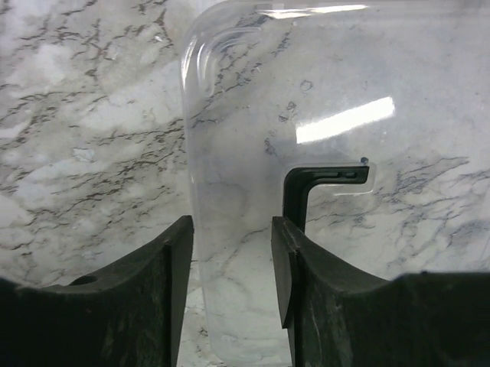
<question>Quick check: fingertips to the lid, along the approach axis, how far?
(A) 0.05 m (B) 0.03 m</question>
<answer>A</answer>
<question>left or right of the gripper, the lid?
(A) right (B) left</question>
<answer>A</answer>
